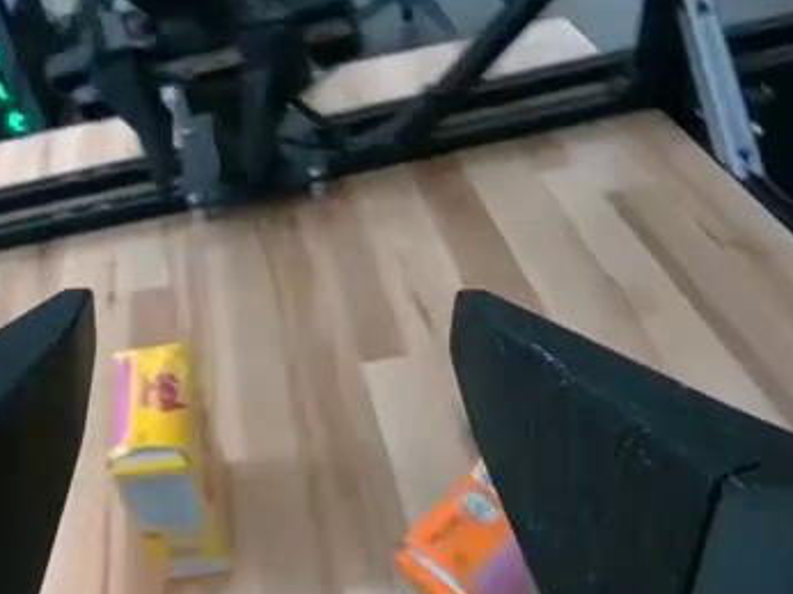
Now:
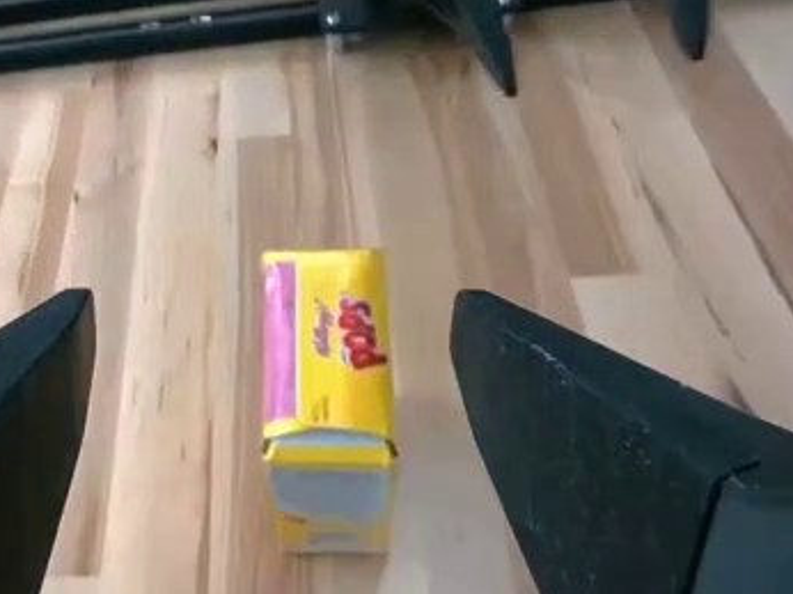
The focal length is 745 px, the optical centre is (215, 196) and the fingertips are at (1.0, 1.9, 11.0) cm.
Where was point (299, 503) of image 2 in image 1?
[145, 513]
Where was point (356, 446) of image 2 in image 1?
[166, 456]
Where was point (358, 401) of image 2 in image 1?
[166, 430]
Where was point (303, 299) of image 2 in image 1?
[135, 376]
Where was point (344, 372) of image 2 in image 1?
[157, 415]
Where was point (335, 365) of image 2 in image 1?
[152, 412]
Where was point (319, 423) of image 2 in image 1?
[142, 444]
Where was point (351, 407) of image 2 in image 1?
[162, 433]
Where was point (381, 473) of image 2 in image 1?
[184, 474]
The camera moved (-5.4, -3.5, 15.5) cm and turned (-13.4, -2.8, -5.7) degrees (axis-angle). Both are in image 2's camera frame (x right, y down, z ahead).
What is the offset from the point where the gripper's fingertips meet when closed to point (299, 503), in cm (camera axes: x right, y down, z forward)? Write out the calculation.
Match in image 1: (145, 513)
Lens distortion: small
Corrected for the turn = (145, 513) rotated by (13.4, 2.8, 5.7) degrees = (164, 316)
Parallax in y = 316 − 503 = -187 px
Pixels from centre = 316 − 196 = 120 px
Depth = (focal length × move down − pixels from centre × move ahead) ÷ parallax = (745 × (-3.5) − 120 × 15.5) ÷ (-187) = (-2607.5 − 1860) ÷ (-187) = -4467.5 ÷ (-187) = 23.9 cm
Right of the camera = (x − centre x) × depth ÷ focal length = (299 − 215) × 23.9 ÷ 745 = 2.7 cm
Down from the camera = (y − centre y) × depth ÷ focal length = (503 − 196) × 23.9 ÷ 745 = 9.8 cm
From the fingertips = (right, down, depth) − fingertips = (2.7, 9.8, 23.9) − (1.0, 1.9, 11.0) = (1.7, 7.9, 12.9) cm
If I closed now, would that point be between the fingertips? no
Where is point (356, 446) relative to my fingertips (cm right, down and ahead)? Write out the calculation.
Match in image 1: (166, 456)
Lens distortion: small
Corrected for the turn = (166, 456) rotated by (13.4, 2.8, 5.7) degrees = (188, 268)
Parallax in y = 268 − 446 = -178 px
Pixels from centre = 268 − 196 = 72 px
Depth = (focal length × move down − pixels from centre × move ahead) ÷ parallax = (745 × (-3.5) − 72 × 15.5) ÷ (-178) = (-2607.5 − 1116) ÷ (-178) = -3723.5 ÷ (-178) = 20.9 cm
Right of the camera = (x − centre x) × depth ÷ focal length = (356 − 215) × 20.9 ÷ 745 = 4.0 cm
Down from the camera = (y − centre y) × depth ÷ focal length = (446 − 196) × 20.9 ÷ 745 = 7.0 cm
From the fingertips = (right, down, depth) − fingertips = (4.0, 7.0, 20.9) − (1.0, 1.9, 11.0) = (3.0, 5.1, 9.9) cm
If I closed now, would that point be between the fingertips? no
